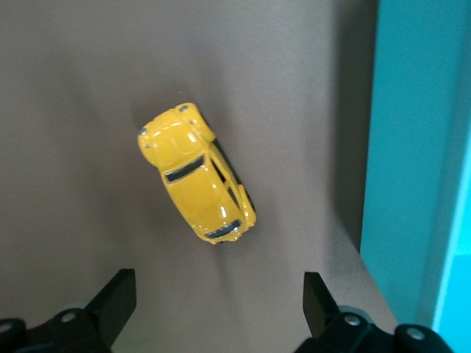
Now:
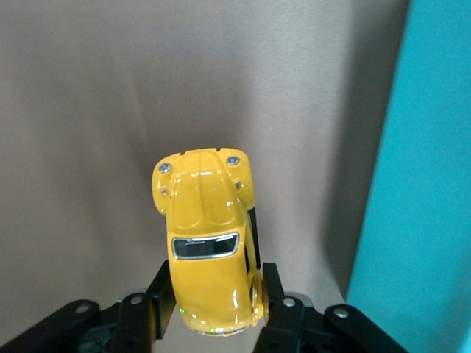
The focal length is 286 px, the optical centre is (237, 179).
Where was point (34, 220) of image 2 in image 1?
[81, 206]
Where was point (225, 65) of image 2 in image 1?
[232, 53]
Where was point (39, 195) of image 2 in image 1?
[84, 183]
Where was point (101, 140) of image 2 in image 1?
[133, 129]
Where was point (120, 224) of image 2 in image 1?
[154, 202]
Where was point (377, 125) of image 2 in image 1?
[366, 89]
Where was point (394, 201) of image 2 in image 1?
[387, 149]
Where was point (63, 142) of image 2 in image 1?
[102, 134]
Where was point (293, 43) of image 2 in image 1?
[286, 27]
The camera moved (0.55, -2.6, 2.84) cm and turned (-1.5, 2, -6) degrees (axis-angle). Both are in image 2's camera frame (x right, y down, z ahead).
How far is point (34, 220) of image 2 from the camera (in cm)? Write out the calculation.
In image 1: (81, 206)
Lens distortion: small
Corrected for the turn = (81, 206) rotated by (1.5, -2, 6) degrees = (66, 182)
Shift in y = 182 − 220 = -38 px
Pixels from centre = 182 − 179 = 3 px
Depth = (focal length × move down − pixels from centre × move ahead) ÷ shift = (286 × (-2.6) − 3 × 2.84) ÷ (-38) = (-743.6 − 8.52) ÷ (-38) = -752.12 ÷ (-38) = 19.8 cm
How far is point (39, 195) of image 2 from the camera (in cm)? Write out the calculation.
In image 1: (84, 183)
Lens distortion: small
Corrected for the turn = (84, 183) rotated by (1.5, -2, 6) degrees = (72, 159)
Shift in y = 159 − 195 = -36 px
Pixels from centre = 159 − 179 = -20 px
Depth = (focal length × move down − pixels from centre × move ahead) ÷ shift = (286 × (-2.6) − (-20) × 2.84) ÷ (-36) = (-743.6 − (-56.8)) ÷ (-36) = -686.8 ÷ (-36) = 19.1 cm
